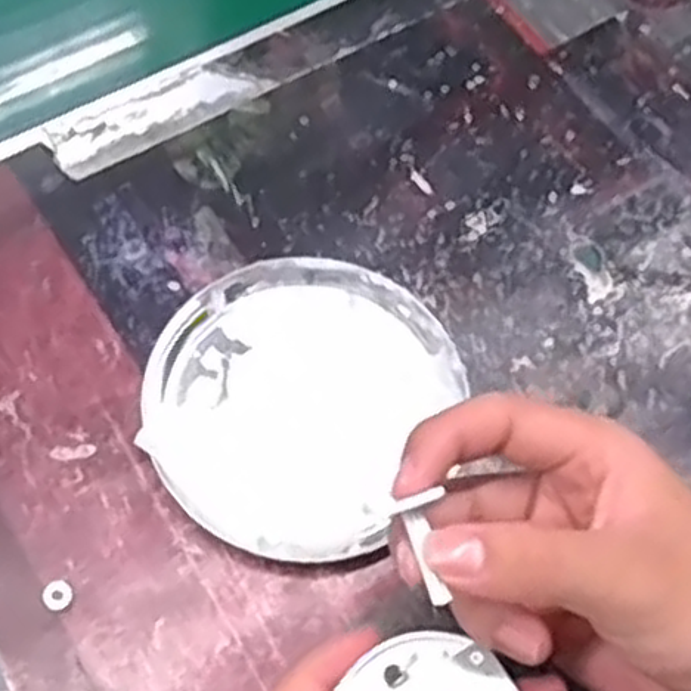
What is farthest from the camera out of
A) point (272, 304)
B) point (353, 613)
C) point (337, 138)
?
point (337, 138)

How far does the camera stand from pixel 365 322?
1.413ft

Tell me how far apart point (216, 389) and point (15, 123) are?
757mm

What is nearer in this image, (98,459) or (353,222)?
(98,459)

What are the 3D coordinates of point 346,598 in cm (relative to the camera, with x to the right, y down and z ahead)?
(0.0, 9.7, 38.0)

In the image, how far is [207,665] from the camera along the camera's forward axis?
0.365 metres

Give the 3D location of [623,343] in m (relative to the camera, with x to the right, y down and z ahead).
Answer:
(0.118, -0.001, 0.437)

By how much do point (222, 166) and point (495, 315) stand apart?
14.2 centimetres

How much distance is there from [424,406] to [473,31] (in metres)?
0.209

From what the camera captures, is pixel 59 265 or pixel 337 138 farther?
pixel 337 138

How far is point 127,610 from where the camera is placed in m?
0.370

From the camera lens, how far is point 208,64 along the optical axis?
489 mm

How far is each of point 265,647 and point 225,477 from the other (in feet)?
0.217

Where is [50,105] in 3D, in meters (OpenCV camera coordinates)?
(-0.318, -0.259, 1.068)

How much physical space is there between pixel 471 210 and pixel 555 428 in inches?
6.81

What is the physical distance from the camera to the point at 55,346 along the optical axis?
0.417 meters

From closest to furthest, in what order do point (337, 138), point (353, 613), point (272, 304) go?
point (353, 613), point (272, 304), point (337, 138)

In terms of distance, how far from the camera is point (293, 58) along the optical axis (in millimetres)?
494

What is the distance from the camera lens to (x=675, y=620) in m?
0.278

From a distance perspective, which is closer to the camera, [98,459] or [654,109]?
[98,459]

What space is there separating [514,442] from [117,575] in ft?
0.533

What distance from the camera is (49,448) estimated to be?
15.54 inches

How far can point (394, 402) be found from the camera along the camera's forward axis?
413 mm
